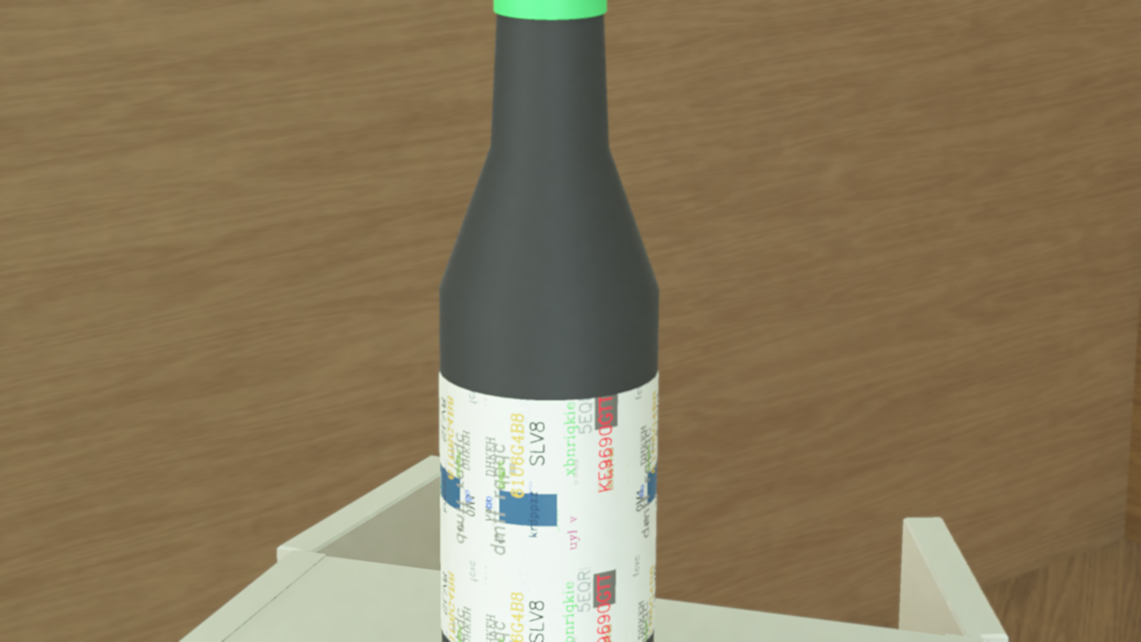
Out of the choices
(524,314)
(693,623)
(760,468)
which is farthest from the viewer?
(760,468)

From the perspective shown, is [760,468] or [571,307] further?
[760,468]

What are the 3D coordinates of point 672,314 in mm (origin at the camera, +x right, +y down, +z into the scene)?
(148, -9, 3903)

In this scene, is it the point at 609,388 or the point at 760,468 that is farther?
the point at 760,468

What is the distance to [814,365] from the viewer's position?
412.8 centimetres

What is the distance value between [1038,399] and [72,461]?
186.0 centimetres

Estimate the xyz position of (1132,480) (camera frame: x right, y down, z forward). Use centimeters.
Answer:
(98.3, 27.9, 472.4)

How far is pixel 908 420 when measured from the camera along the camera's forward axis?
4.303m

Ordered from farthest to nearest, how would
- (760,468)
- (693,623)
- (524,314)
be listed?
(760,468) > (693,623) > (524,314)

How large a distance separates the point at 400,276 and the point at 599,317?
285.4 cm

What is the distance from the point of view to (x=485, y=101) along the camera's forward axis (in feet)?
11.770

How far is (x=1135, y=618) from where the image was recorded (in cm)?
439.6

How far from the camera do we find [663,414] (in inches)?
154.84

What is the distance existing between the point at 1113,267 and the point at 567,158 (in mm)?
3974

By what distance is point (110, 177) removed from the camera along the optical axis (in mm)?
3228

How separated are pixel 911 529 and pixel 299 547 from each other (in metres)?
0.215

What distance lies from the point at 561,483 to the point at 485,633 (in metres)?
0.050

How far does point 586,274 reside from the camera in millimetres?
710

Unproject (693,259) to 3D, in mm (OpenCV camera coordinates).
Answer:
(177, -89, 3907)

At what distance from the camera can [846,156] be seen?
4077 mm

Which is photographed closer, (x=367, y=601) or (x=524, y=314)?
(x=524, y=314)

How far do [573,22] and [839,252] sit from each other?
11.266 ft

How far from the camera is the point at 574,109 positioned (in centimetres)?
70.8
